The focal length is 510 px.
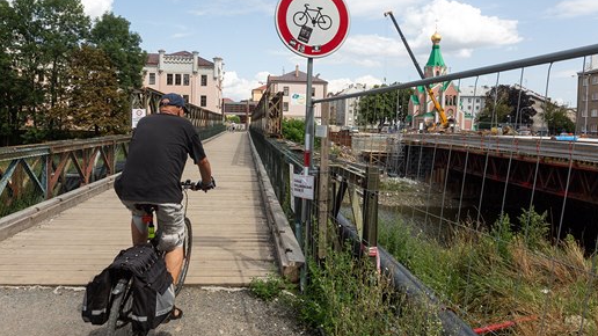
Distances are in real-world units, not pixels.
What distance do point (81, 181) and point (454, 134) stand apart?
28.7 ft

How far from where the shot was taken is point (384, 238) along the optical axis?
4.01 m

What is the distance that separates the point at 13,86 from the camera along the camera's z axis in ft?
165

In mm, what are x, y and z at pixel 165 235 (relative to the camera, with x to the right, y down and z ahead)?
(-943, 479, 3636)

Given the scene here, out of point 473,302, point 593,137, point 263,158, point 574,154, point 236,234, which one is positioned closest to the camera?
point 593,137

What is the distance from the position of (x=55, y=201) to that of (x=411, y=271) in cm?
633

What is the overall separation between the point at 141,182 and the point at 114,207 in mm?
5563

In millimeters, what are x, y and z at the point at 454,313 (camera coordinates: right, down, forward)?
(849, 791, 2764)

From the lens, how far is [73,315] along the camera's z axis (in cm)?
387

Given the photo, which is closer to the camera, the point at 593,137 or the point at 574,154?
the point at 593,137

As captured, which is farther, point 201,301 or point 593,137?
point 201,301

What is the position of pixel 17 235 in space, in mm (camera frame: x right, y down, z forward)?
(-3349, 810, 6178)

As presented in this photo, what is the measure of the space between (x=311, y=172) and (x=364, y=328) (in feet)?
5.20

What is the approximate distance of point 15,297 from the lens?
13.9 ft

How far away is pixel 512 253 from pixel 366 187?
1.00 m

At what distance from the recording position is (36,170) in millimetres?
7893

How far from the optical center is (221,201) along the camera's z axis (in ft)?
32.0

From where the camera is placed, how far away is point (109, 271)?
8.94ft

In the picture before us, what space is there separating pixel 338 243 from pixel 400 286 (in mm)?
1009

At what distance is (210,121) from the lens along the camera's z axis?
47648 mm

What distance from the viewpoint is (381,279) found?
10.5ft

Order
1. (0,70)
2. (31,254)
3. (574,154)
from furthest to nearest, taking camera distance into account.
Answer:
(0,70)
(31,254)
(574,154)
